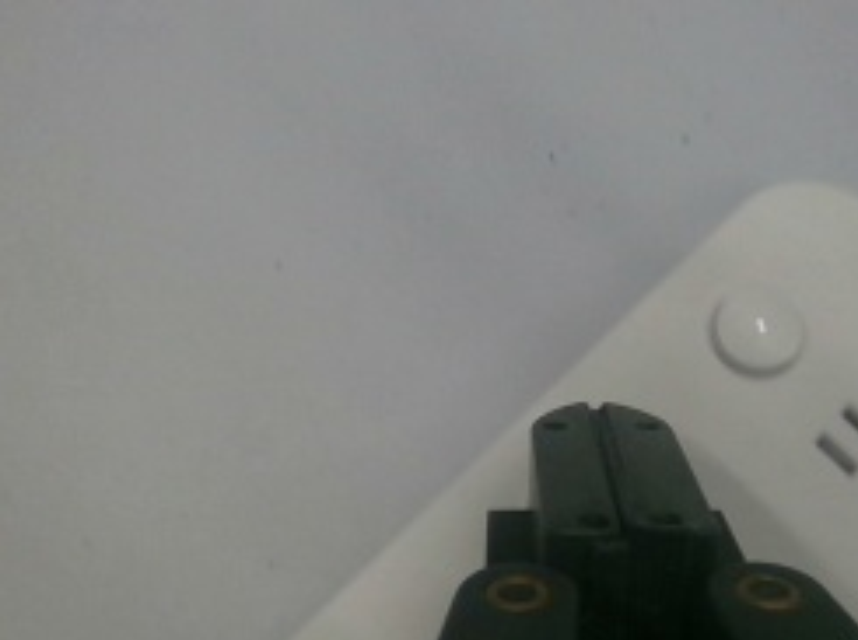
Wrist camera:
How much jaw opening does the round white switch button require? About 1.4cm
